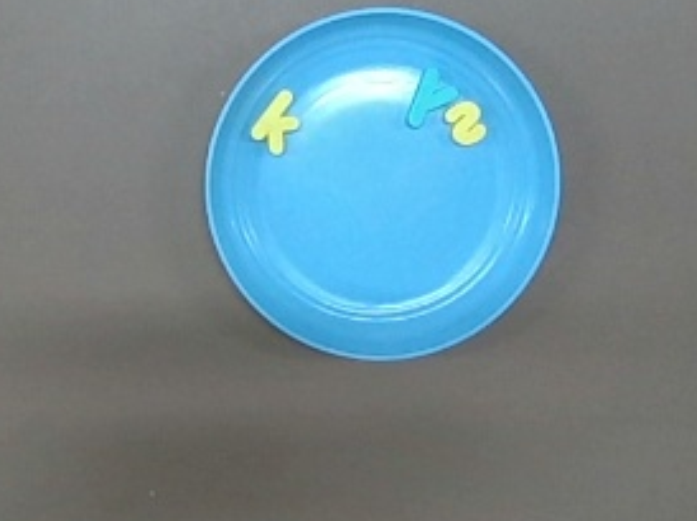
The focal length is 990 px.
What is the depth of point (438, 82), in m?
0.555
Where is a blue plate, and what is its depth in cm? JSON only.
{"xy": [382, 171], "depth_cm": 56.2}
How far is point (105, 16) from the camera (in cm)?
56.2
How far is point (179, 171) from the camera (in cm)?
57.2
